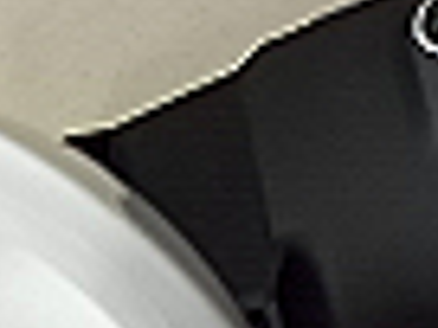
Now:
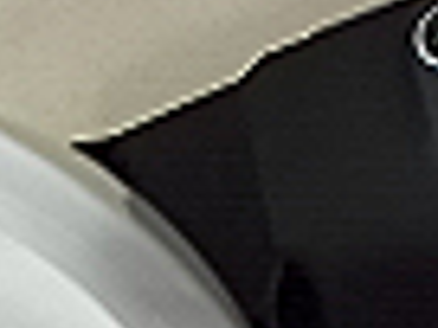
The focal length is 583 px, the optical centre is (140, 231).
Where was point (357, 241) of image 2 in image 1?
[356, 230]
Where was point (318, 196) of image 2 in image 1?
[317, 185]
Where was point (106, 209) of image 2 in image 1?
moved
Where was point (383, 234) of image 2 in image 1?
[382, 223]
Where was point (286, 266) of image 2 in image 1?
[286, 258]
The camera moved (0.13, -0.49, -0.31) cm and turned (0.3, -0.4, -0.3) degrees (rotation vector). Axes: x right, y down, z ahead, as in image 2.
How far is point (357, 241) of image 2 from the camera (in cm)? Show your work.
Match in image 1: (356, 230)
Lens distortion: small
With the camera's turn undone = (356, 230) rotated by (-0.3, 0.4, 0.3) degrees = (361, 234)
Parallax in y = 234 - 241 = -7 px, too small to triangulate
Depth ≈ 44.2 cm
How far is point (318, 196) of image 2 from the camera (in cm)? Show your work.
Match in image 1: (317, 185)
Lens distortion: small
With the camera's turn undone = (317, 185) rotated by (-0.3, 0.4, 0.3) degrees = (322, 189)
Parallax in y = 189 - 196 = -7 px, too small to triangulate
Depth ≈ 46.4 cm
